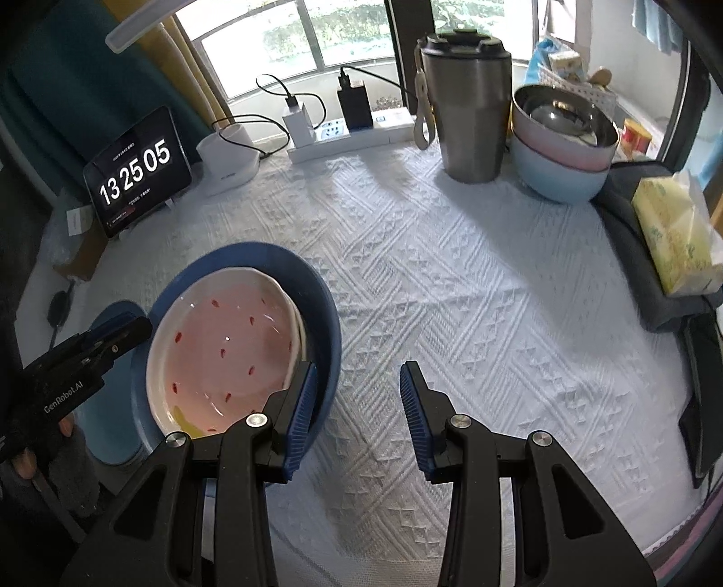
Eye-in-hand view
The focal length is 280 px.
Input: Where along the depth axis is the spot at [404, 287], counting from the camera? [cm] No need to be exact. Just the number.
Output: 23
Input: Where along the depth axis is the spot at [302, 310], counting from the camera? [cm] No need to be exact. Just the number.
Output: 16
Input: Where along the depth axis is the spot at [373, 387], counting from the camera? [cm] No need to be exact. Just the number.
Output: 20
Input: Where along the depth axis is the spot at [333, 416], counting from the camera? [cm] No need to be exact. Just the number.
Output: 19
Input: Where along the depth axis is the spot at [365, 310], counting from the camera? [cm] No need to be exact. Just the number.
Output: 23
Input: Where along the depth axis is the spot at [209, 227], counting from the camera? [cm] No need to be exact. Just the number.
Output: 34
